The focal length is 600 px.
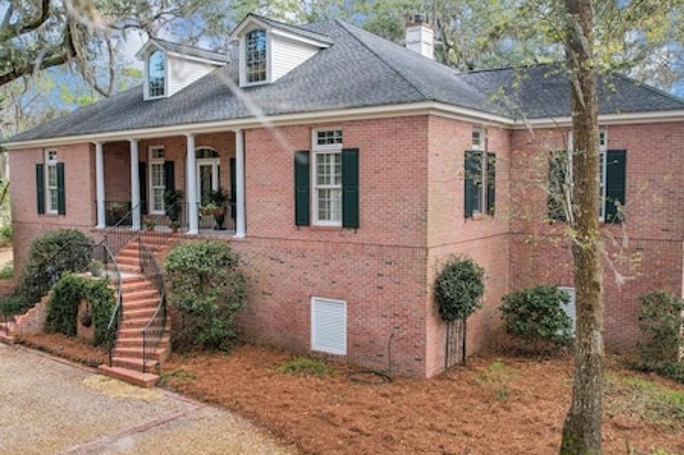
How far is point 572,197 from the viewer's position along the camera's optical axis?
8038 millimetres

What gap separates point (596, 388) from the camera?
302 inches

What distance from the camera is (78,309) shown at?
14.2 m

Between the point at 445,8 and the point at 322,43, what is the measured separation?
47.7 ft

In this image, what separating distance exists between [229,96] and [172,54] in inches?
133

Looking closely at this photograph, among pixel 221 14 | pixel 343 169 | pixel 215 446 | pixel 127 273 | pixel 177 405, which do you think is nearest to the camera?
pixel 215 446

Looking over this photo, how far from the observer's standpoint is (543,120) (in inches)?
579

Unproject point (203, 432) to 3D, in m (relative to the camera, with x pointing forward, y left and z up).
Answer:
(9.05, 2.13, -3.16)

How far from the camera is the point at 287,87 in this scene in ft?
46.8

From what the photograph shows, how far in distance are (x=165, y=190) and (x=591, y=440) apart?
1393 cm

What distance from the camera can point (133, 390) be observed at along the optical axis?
10945 millimetres

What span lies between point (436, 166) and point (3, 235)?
31940 mm

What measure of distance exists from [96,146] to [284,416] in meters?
11.3

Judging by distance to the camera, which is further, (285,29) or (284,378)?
(285,29)

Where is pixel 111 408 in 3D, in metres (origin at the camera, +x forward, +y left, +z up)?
(10.02, 3.95, -3.11)

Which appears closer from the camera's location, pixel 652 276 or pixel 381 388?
pixel 381 388

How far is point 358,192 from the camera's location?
12288 mm

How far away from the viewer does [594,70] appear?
754 cm

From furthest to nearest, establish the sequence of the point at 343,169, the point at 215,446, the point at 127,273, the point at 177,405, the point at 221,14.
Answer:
the point at 221,14 → the point at 127,273 → the point at 343,169 → the point at 177,405 → the point at 215,446

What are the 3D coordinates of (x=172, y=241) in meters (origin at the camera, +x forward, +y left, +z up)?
(15.36, 4.41, -0.36)

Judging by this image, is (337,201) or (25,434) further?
(337,201)

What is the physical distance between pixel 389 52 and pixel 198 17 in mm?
11653

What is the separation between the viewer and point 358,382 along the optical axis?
11.4 meters
